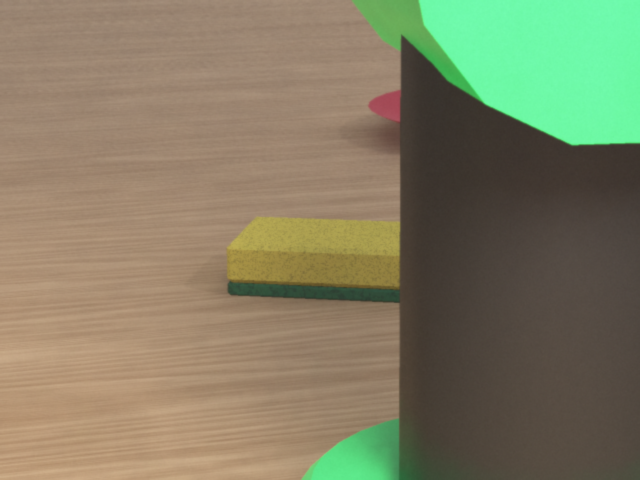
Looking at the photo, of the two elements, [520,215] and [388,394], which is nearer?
[520,215]

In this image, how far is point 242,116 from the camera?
1211 millimetres

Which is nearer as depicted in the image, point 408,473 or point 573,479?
point 573,479

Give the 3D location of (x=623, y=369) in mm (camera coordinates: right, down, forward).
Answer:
(75, 32, 406)

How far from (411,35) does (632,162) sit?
0.061 meters

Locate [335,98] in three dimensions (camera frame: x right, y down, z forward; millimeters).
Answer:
(12, -110, 1285)

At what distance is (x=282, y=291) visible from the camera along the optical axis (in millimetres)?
751

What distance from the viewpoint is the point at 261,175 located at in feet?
3.317

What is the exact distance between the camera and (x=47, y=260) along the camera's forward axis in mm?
820

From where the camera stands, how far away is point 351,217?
2.962ft

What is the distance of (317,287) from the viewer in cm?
74.8

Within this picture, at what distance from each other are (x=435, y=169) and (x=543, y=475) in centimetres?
8.1

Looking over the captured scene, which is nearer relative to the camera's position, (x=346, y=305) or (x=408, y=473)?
(x=408, y=473)

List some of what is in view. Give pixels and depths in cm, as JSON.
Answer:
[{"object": "sponge", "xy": [316, 259], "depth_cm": 74.4}]

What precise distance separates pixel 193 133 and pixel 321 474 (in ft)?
2.322

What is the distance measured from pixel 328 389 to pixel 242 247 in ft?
0.445

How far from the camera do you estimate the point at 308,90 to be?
4.344 ft

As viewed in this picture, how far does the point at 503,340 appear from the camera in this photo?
0.405 meters
